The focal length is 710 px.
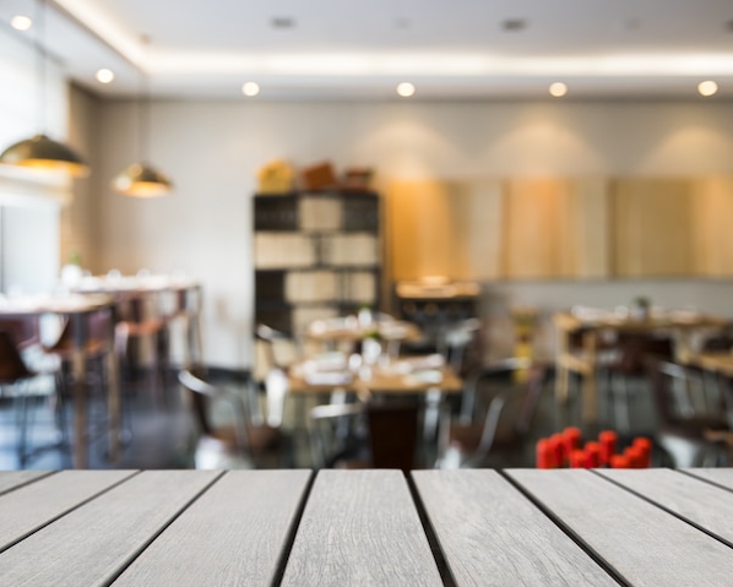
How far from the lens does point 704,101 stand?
30.9 ft

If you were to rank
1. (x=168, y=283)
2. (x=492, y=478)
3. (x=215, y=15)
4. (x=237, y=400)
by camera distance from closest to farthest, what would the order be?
1. (x=492, y=478)
2. (x=237, y=400)
3. (x=215, y=15)
4. (x=168, y=283)

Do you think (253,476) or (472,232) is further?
(472,232)

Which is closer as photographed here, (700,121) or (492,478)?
(492,478)

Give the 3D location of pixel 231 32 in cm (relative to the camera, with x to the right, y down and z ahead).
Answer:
(-141, -272, 747)

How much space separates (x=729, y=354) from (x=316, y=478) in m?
4.69

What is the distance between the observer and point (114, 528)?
40.7 inches

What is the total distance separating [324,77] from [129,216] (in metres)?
3.17

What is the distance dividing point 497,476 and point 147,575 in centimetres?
69

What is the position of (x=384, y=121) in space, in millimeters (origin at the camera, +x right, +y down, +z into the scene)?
(234, -2258, 9405)

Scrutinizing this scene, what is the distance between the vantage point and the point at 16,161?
4.97 m

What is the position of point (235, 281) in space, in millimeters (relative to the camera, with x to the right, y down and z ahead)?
(-1739, -163, 9525)

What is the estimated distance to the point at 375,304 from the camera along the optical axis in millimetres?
9014

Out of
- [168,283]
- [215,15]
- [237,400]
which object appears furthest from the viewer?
[168,283]

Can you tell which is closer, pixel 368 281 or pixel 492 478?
pixel 492 478

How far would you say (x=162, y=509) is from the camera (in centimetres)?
112

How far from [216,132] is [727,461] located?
7313mm

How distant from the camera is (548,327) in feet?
31.4

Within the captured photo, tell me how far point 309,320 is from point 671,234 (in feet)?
16.1

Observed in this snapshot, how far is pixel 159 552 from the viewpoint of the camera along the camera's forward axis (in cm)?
94

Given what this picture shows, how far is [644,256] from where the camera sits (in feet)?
31.1

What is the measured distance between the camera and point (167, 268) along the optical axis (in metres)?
9.44

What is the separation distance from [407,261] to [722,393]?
517 cm
